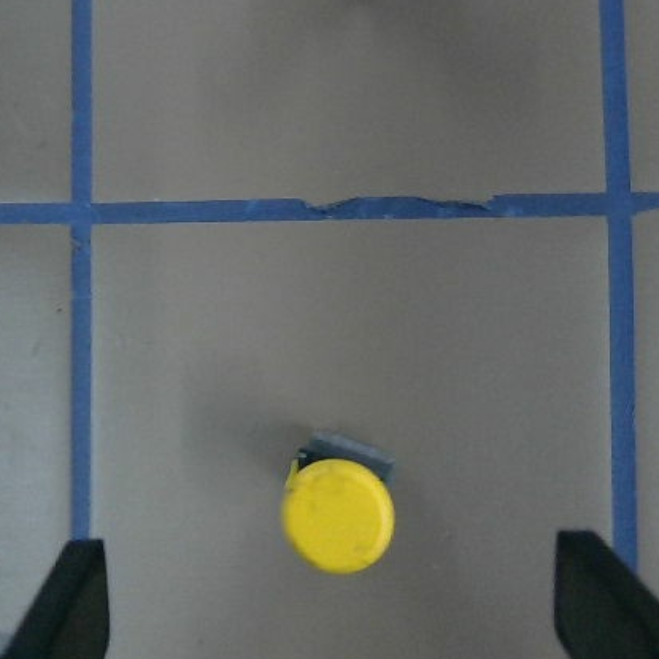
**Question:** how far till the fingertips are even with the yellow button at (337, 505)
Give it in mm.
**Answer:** 108 millimeters

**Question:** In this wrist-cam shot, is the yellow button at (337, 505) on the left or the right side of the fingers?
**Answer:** Right

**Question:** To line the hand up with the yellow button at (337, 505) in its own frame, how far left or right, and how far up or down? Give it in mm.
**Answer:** 12 millimeters to the right, 35 millimeters down

